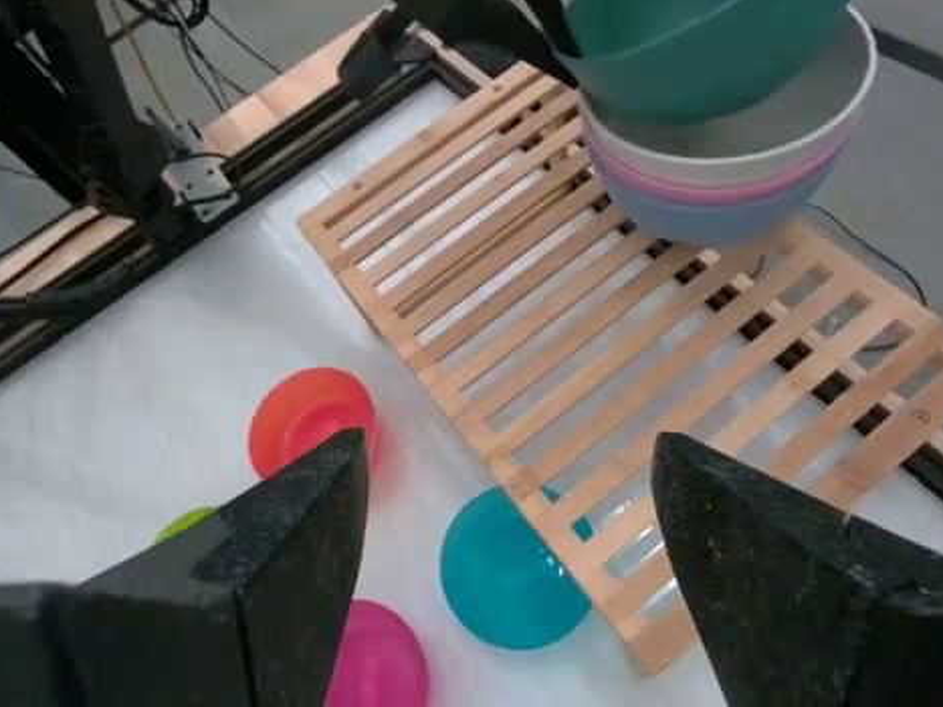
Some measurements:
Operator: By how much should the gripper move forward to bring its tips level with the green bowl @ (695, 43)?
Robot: Looks like 21 centimetres.
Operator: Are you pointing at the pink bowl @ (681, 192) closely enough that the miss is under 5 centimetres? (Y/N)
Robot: N
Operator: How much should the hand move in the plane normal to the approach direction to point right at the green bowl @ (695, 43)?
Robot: You'd move 9 centimetres to the right and 8 centimetres up.
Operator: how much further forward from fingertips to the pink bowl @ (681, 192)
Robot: Approx. 27 centimetres.
